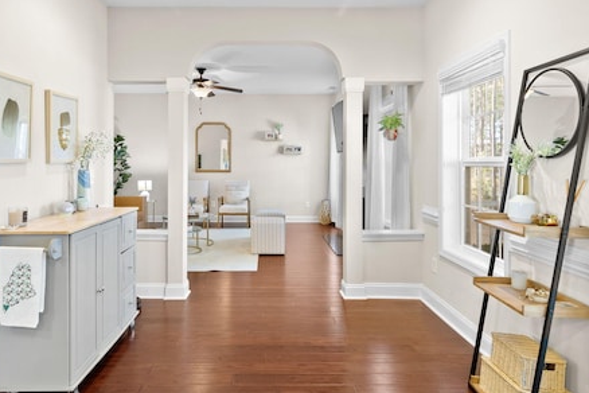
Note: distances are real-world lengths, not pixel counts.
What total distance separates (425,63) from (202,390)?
3.44m

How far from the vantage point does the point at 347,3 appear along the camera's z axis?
3911 millimetres

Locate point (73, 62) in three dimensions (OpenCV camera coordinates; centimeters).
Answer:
(-182, -110, 323)

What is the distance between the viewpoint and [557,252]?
2.18 meters

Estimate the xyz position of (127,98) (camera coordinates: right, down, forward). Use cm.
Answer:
(-366, -213, 871)

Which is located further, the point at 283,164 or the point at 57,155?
the point at 283,164

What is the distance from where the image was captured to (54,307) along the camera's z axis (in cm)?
230

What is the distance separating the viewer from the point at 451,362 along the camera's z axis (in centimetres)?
302

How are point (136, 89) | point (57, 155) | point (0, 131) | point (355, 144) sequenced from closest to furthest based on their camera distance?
1. point (0, 131)
2. point (57, 155)
3. point (355, 144)
4. point (136, 89)

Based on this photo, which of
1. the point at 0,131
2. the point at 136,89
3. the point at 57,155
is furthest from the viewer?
the point at 136,89

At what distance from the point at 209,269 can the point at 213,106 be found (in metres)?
4.68

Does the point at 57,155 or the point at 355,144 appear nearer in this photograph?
the point at 57,155

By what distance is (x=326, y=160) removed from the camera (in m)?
9.19

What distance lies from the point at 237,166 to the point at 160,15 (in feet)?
17.2

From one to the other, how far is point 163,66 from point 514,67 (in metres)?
3.02

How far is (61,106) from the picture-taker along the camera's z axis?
3.02 metres

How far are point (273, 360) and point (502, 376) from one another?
1397mm

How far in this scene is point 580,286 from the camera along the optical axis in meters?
2.21

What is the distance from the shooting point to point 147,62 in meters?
3.95

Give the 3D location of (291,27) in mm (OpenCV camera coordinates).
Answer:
(-40, -1675, 4010)

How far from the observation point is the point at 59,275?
2.29 m

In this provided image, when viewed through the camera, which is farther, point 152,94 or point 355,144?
point 152,94

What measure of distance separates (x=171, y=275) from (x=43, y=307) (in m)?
1.90
